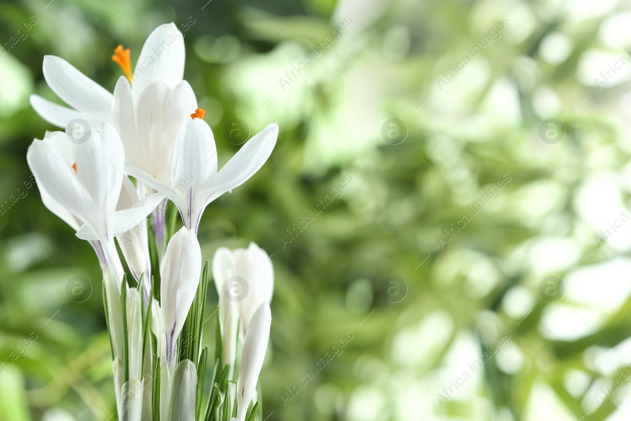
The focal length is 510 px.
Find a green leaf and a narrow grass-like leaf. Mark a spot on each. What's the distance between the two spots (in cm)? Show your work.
Green leaf: pixel (124, 330), depth ≈ 16.0 cm
Narrow grass-like leaf: pixel (147, 329), depth ≈ 16.1 cm
Difference across the image ≈ 0.7 cm
Depth difference = 16.1 - 16.0 = 0.1 cm
Straight-line distance = sqrt(difference across the image^2 + depth difference^2) = sqrt(0.7^2 + 0.1^2) = 0.7 cm
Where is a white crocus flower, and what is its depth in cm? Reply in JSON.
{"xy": [127, 105], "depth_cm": 16.0}
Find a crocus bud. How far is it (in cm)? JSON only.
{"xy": [179, 284], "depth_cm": 15.7}
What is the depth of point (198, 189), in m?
0.161
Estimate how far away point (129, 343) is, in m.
0.162
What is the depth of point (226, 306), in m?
0.191
